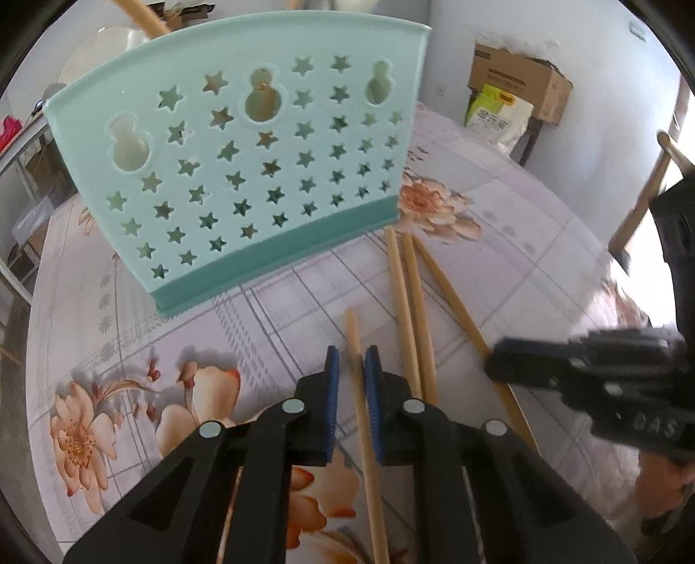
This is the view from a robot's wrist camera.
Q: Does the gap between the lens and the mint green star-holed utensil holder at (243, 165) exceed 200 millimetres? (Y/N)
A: N
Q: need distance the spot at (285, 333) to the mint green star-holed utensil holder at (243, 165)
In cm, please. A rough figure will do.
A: 9
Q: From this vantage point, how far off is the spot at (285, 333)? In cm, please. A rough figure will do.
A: 14
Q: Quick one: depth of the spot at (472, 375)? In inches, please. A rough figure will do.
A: 5
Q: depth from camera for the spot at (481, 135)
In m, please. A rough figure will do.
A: 0.92
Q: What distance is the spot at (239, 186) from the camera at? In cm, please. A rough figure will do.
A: 11
